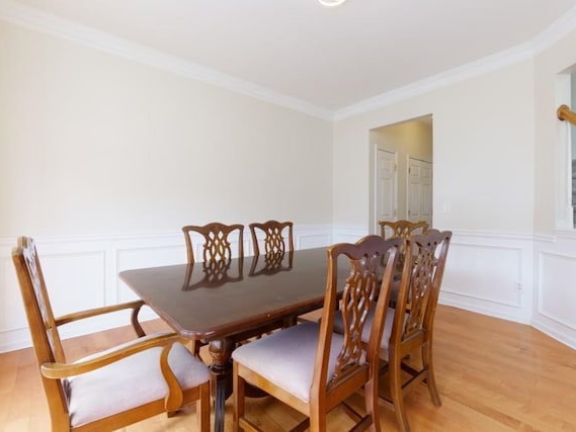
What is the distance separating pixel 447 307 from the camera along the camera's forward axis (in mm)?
3271

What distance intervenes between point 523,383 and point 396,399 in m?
1.05

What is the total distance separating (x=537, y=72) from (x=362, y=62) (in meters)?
1.61

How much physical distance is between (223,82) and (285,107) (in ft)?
3.08

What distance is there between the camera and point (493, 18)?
2.34m

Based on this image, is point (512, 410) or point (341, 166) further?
point (341, 166)

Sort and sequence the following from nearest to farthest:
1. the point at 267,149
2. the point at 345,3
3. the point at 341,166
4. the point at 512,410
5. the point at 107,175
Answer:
the point at 512,410, the point at 345,3, the point at 107,175, the point at 267,149, the point at 341,166

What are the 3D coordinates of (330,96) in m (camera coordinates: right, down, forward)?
(0.58, -1.62, 3.99)

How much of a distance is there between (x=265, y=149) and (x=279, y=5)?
1766 mm

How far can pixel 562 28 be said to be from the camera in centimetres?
238

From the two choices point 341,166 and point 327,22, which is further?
point 341,166

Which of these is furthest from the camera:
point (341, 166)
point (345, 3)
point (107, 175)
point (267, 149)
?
point (341, 166)

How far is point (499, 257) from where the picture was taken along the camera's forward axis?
2939 mm

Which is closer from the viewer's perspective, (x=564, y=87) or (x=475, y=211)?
(x=564, y=87)

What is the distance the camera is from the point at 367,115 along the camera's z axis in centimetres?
416

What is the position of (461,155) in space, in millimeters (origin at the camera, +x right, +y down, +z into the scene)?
(1933, -678, 3220)

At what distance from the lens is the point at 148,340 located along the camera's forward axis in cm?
105

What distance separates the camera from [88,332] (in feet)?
8.67

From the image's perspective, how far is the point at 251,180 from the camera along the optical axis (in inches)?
145

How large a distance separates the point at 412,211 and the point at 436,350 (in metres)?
3.12

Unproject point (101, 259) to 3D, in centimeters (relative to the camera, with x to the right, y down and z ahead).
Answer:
(-166, 39, 269)

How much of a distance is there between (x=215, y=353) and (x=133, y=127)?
2361 millimetres

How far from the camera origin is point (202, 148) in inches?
129
